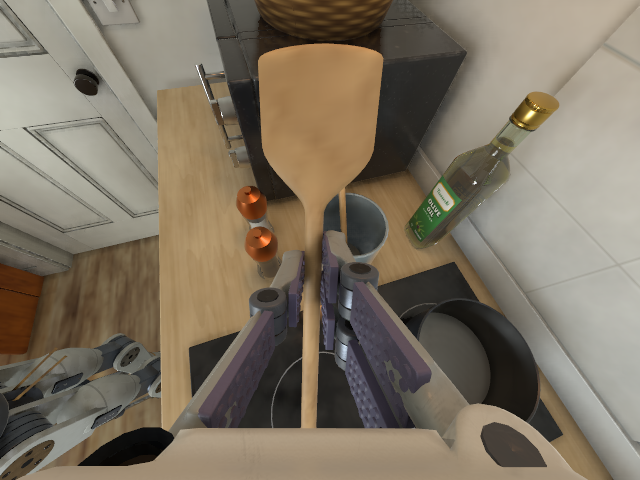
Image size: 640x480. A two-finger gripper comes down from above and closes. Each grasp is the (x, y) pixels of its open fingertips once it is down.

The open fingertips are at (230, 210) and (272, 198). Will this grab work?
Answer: Yes

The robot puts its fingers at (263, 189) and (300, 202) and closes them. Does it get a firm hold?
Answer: No

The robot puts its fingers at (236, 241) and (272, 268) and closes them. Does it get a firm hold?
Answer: No

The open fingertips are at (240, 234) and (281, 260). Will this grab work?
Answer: Yes

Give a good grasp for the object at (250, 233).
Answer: [[239, 254], [283, 237]]

